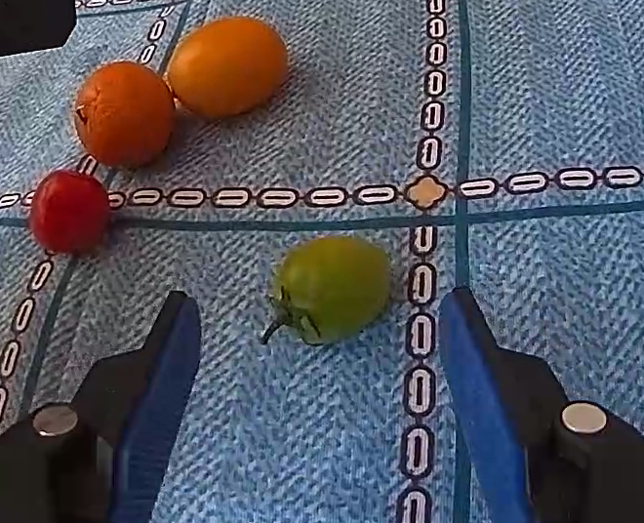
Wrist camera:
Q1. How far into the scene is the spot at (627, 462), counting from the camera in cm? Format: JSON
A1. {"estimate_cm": 7.0}

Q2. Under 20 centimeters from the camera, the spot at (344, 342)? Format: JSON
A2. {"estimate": true}

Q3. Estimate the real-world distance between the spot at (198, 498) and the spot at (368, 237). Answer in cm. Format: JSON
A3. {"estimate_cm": 8.9}

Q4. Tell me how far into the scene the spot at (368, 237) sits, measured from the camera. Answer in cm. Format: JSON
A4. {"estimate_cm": 17.8}

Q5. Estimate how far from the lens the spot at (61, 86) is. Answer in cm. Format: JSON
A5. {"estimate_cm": 24.4}

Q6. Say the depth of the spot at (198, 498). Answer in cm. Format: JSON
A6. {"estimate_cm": 14.5}

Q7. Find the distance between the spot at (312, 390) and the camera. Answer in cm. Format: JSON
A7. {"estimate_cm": 15.6}

